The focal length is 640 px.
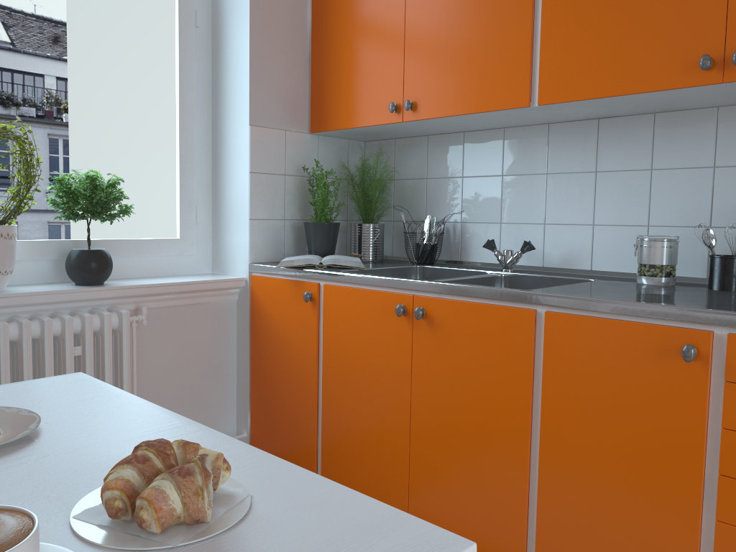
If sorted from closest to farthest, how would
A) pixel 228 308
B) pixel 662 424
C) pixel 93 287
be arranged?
pixel 662 424
pixel 93 287
pixel 228 308

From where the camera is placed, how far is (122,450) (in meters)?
0.76

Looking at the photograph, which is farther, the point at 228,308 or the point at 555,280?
the point at 228,308

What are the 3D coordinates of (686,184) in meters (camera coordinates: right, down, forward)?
(1.08, -0.27, 2.04)

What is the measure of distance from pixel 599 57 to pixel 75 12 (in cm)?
178

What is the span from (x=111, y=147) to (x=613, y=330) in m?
1.86

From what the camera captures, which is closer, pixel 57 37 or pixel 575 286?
pixel 575 286

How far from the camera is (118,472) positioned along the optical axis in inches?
23.2

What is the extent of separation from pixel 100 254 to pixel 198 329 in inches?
20.1

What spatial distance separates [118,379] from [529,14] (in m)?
1.82

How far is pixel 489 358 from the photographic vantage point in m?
1.80

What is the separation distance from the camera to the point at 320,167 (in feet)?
8.49

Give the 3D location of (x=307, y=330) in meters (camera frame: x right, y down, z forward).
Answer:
(-0.15, 0.23, 2.34)

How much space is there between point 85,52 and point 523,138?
1651 millimetres

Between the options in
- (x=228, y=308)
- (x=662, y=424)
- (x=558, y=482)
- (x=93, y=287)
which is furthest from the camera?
(x=228, y=308)

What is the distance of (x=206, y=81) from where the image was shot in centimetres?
268

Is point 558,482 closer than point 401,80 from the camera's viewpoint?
Yes

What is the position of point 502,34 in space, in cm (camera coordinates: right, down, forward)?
(50, -76, 207)

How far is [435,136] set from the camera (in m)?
2.72

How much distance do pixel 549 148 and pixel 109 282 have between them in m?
1.69

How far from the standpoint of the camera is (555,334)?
1655 mm

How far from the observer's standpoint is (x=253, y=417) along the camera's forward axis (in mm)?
2601

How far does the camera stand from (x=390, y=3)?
240cm
